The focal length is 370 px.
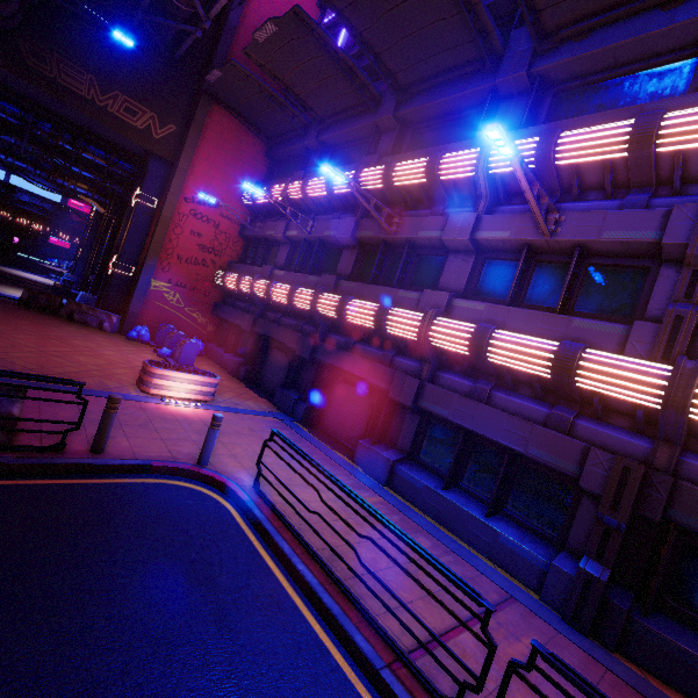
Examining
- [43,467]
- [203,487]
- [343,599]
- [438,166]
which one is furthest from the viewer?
[438,166]

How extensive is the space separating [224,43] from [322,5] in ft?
22.2

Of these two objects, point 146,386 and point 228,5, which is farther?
point 228,5

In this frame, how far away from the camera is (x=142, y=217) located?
19.8m

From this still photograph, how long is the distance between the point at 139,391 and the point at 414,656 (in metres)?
9.69

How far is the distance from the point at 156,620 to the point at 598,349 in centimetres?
817

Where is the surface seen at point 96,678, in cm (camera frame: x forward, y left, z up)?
(344, 225, -295)

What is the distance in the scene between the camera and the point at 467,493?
894cm

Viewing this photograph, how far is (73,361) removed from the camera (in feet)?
38.4

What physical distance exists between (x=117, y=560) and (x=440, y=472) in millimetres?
7193

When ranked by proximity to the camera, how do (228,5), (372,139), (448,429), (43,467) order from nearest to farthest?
(43,467)
(448,429)
(372,139)
(228,5)

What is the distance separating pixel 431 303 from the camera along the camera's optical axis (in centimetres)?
1014

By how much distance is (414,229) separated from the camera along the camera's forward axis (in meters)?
11.4

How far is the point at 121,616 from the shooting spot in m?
4.11

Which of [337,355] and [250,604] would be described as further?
[337,355]

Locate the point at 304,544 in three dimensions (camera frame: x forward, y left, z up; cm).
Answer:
(609, 70, -315)

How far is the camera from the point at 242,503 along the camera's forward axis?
22.7 ft

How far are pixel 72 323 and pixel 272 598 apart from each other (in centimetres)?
1751

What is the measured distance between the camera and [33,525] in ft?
16.2

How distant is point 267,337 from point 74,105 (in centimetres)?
1357

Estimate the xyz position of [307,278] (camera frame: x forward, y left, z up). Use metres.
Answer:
(15.10, 1.68, 2.90)

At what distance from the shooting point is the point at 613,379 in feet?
21.1

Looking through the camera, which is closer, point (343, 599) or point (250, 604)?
point (250, 604)
